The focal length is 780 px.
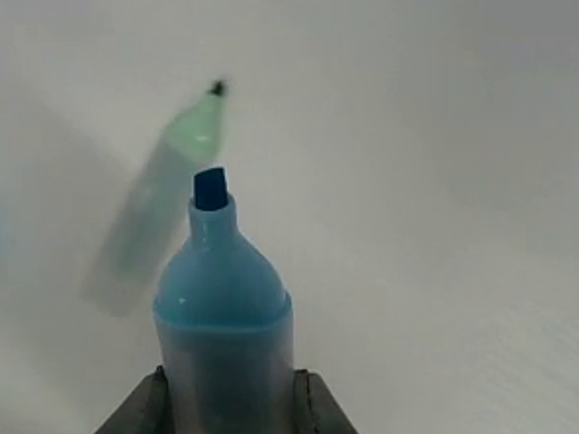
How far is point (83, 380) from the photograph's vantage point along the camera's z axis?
330 mm

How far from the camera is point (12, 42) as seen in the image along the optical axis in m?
0.343

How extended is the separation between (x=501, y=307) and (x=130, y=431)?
0.621 ft

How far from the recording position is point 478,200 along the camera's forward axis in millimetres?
275

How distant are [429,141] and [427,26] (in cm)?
4.1

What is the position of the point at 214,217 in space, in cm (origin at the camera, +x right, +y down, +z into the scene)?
(-1.2, 0.0, 12.0)

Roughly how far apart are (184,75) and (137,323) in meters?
0.103

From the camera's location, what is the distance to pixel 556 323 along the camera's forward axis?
10.45 inches

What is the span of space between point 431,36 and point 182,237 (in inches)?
4.75

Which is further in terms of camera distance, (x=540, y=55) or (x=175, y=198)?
(x=175, y=198)

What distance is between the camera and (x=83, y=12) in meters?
0.331

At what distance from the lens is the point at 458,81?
0.278 meters

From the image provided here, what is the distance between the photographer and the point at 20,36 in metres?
0.342

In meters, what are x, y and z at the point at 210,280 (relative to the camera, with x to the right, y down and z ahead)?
(-0.013, 0.010, 0.121)

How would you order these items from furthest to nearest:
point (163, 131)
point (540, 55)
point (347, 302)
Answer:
point (163, 131) → point (347, 302) → point (540, 55)

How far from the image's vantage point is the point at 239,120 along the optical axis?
12.04 inches

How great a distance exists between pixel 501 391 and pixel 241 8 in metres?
0.173

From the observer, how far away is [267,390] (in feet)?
0.430

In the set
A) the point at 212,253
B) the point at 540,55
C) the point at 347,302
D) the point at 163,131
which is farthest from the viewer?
the point at 163,131

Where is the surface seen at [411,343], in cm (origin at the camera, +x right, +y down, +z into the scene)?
(4.5, 4.6, 28.2)

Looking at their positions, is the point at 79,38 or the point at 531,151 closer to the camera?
the point at 531,151

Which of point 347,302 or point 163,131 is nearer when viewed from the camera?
point 347,302

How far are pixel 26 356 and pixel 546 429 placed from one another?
22.1 cm
